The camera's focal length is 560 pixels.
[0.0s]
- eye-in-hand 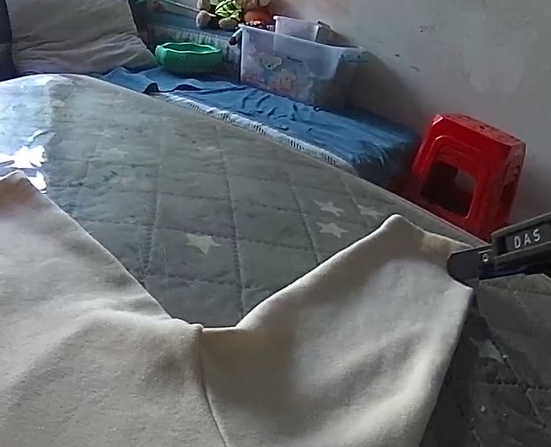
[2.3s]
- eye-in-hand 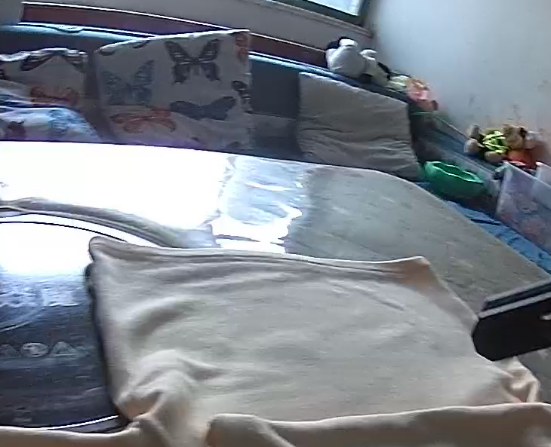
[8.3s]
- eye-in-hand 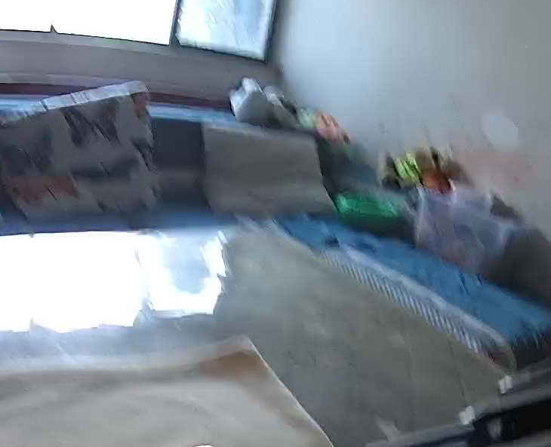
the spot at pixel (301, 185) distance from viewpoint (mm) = 2505
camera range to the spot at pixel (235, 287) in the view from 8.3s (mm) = 601
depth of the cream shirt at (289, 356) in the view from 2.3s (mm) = 311
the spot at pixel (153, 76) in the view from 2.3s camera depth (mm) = 1994
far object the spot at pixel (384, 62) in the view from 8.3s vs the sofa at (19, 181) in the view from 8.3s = spot at pixel (384, 62) in the view from 8.3s
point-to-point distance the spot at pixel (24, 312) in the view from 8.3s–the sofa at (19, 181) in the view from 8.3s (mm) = 1564
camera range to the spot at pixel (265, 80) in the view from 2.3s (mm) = 2326
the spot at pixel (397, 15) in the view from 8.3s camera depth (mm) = 2696
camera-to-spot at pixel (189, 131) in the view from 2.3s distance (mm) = 2049
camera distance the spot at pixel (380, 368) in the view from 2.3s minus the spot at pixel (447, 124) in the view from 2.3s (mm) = -2434
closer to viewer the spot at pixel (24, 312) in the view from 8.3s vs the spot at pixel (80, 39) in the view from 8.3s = spot at pixel (24, 312) in the view from 8.3s
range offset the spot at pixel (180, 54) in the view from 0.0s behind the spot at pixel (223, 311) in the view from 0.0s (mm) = 1860
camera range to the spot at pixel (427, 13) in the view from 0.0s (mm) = 1969
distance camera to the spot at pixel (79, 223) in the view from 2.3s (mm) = 421
